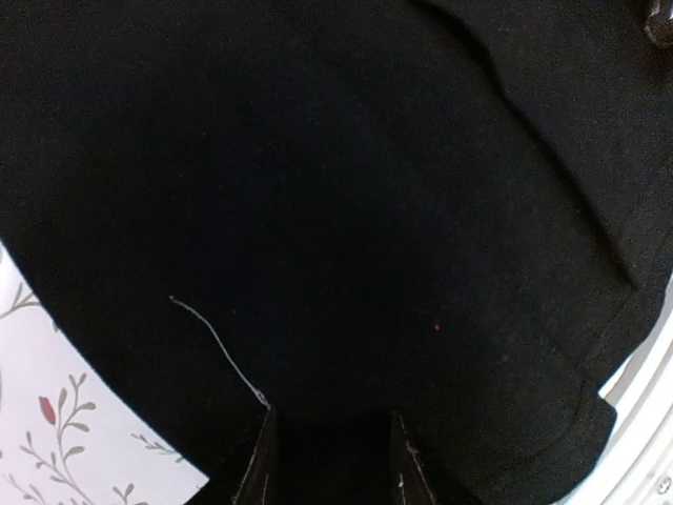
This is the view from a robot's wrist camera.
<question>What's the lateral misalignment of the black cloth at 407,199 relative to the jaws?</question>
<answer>0.7 inches to the right</answer>
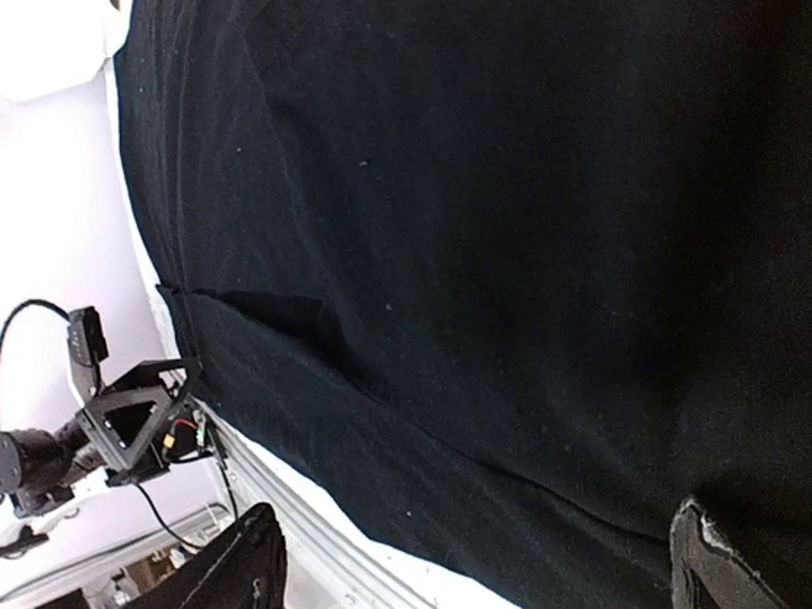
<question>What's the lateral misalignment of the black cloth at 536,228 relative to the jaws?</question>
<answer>0.5 inches to the right</answer>
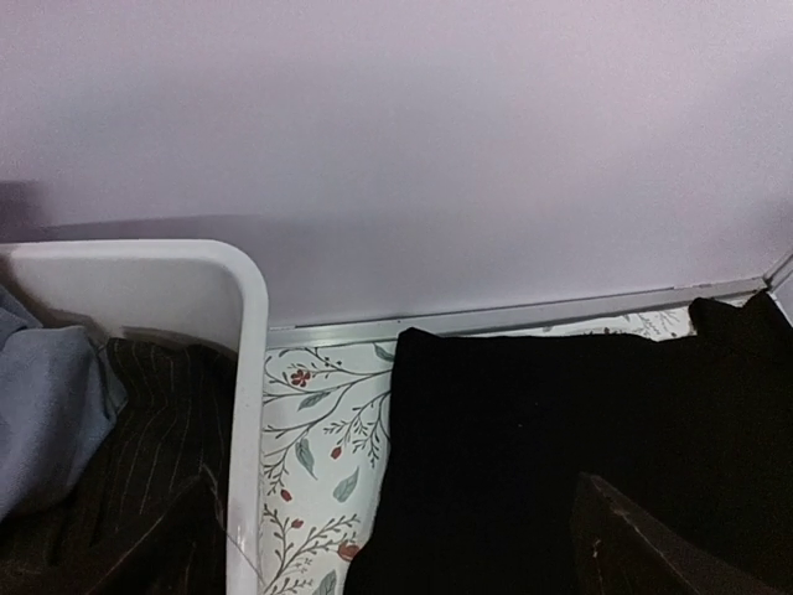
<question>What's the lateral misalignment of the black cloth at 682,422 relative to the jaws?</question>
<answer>11.7 inches to the right</answer>
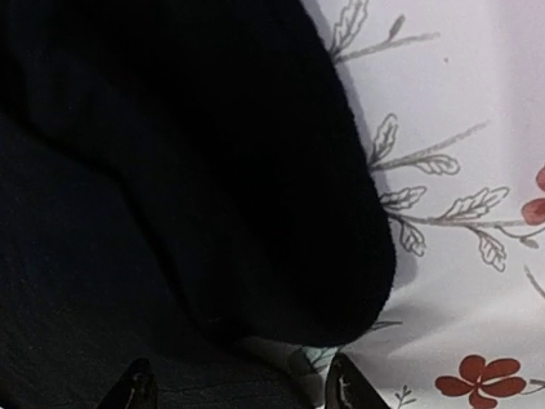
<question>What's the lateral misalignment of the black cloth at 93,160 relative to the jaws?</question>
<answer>1.3 inches to the left</answer>
